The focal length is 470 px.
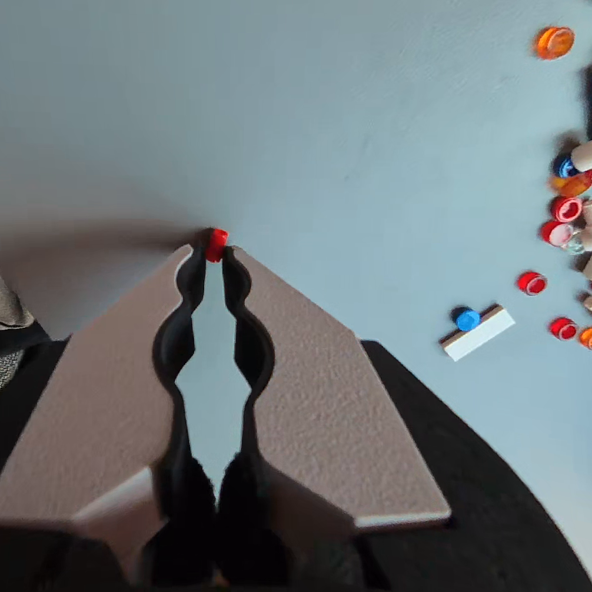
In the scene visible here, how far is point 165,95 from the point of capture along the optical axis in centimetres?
13.0

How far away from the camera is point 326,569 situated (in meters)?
0.059

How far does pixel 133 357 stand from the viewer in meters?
0.087

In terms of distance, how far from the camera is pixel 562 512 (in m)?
0.238

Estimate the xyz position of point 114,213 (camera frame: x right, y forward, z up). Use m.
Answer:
(-0.058, 0.141, 0.026)

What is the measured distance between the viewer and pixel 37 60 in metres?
0.119

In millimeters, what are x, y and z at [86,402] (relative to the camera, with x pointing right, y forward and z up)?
(-37, 76, -19)

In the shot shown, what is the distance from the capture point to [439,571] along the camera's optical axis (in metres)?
0.061

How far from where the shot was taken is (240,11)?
125 mm

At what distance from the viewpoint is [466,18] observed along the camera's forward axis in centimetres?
13.8

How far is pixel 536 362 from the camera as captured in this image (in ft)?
0.644

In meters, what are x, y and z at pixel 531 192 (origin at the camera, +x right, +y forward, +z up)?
(0.070, 0.164, 0.032)
